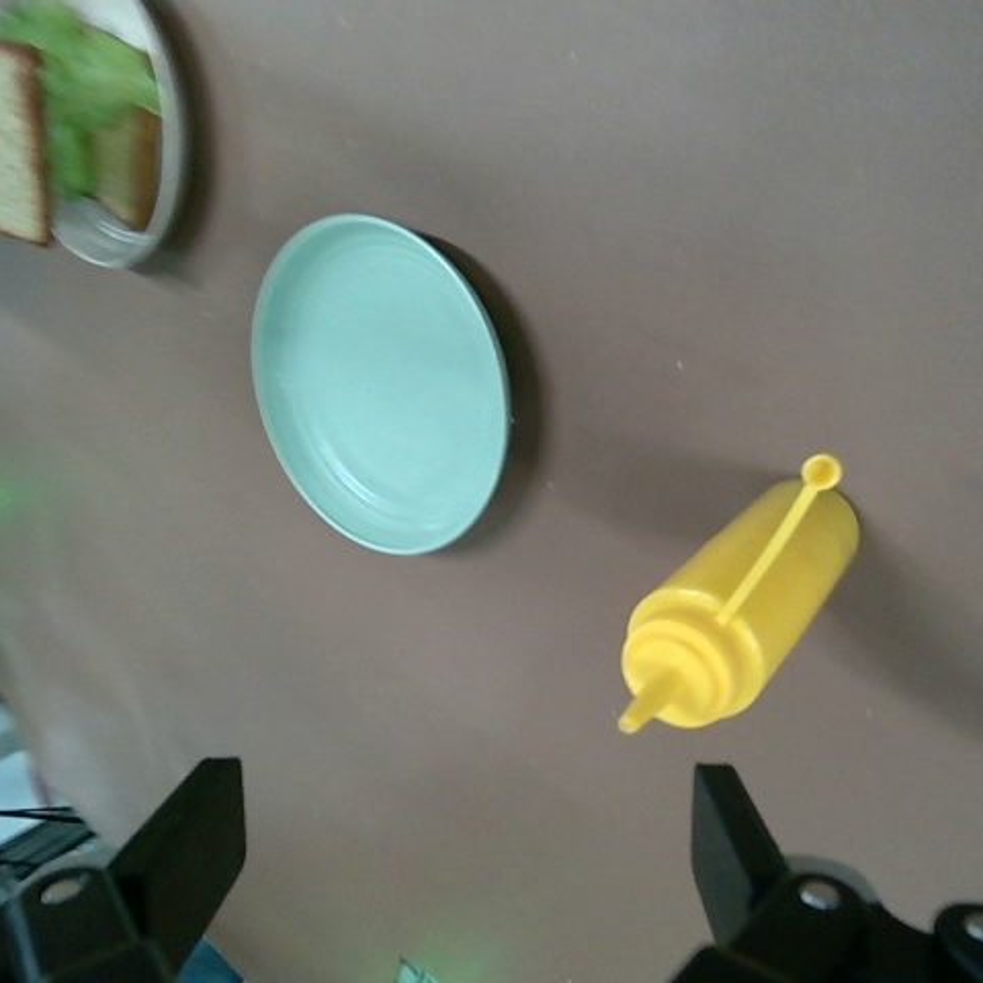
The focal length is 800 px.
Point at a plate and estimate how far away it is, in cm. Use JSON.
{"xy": [379, 363], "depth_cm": 48.0}
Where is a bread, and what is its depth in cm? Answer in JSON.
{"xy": [123, 148], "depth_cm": 53.2}
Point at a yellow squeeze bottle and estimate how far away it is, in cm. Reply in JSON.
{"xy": [711, 635], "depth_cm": 24.5}
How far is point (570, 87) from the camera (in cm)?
36.9
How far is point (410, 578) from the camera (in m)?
0.53
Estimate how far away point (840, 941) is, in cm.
9.6
